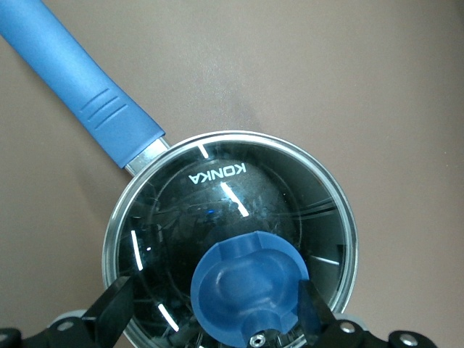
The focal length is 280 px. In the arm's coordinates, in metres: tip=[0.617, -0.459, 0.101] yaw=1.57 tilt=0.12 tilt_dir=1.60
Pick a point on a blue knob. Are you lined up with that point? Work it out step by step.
Blue knob: pixel (250, 286)
Going straight down, the gripper lands at: (216, 283)
Error right in the picture ≈ 0.017 m
Error up in the picture ≈ 0.007 m
Picture right, in the arm's axes = (cos(yaw), sin(yaw)) = (cos(1.57), sin(1.57)) = (0.001, 1.000)
Picture up, in the arm's axes = (-sin(yaw), cos(yaw)) = (-1.000, 0.001)
Move = error right · picture right + error up · picture up = 0.017 · (0.001, 1.000) + 0.007 · (-1.000, 0.001) = (-0.007, 0.017) m
Target = tip + move = (0.617, -0.459) + (-0.007, 0.017) = (0.610, -0.442) m
Distance to move = √((-0.007)² + 0.017²) = 0.018 m
Lined up (within 0.02 m)? 0.018 < 0.02, so yes
